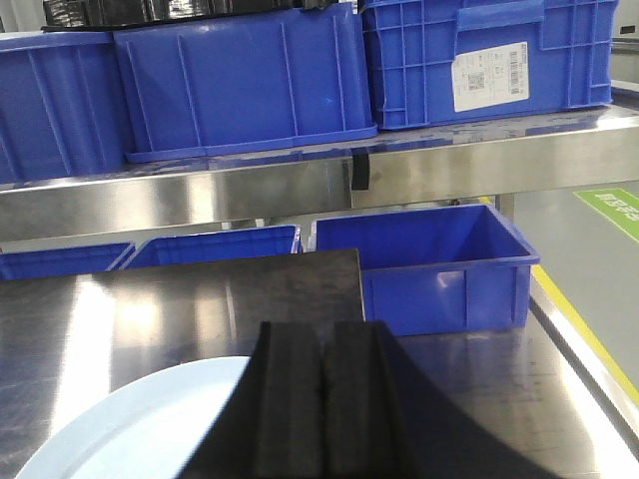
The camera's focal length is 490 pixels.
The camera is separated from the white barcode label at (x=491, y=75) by 65.6cm.
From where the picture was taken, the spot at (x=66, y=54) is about 54.2cm away.
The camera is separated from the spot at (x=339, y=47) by 64.7cm.
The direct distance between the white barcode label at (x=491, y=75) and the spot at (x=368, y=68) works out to 16.2cm.
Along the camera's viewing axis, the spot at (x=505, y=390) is 96.4cm out.
